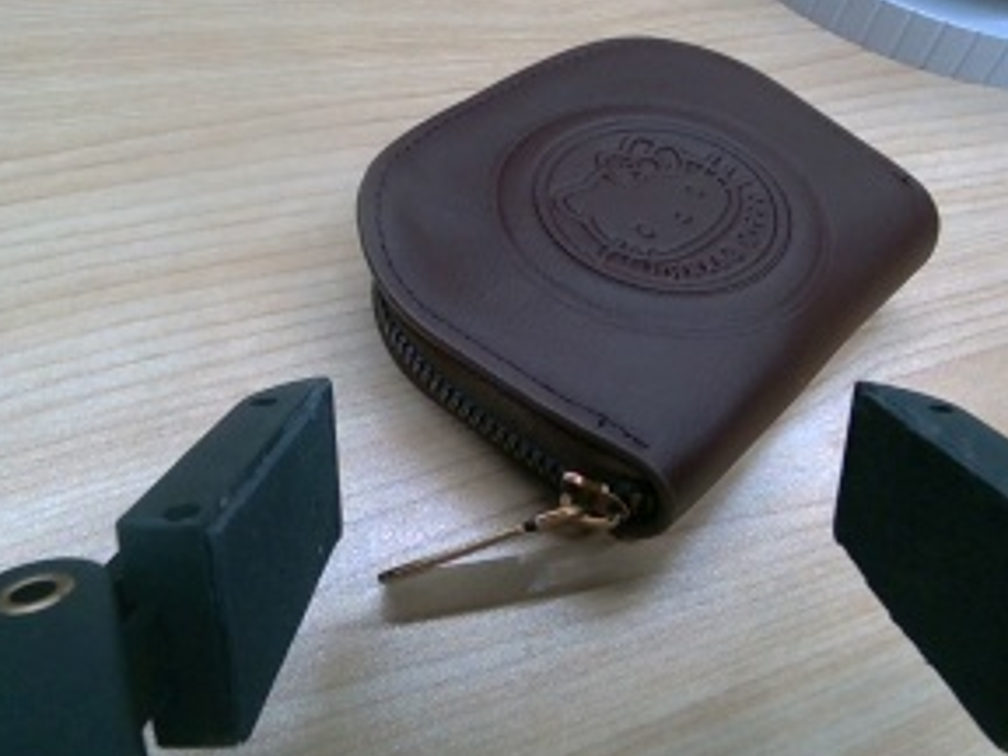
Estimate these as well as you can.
Q1. Ignore everything else; how wide is the brown zip pouch seen at [638, 232]? (in cm)
A1. About 8.7 cm.

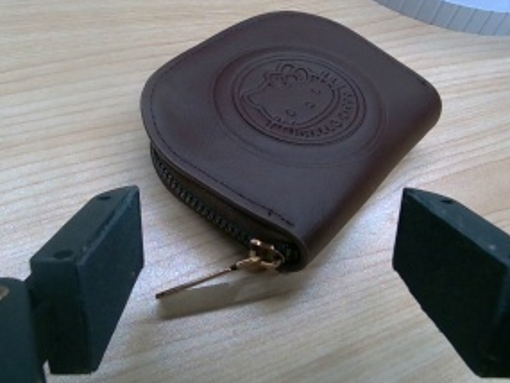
Q2. Ignore everything else; how wide is the brown zip coin pouch seen at [287, 111]? (in cm)
A2. About 8.6 cm.

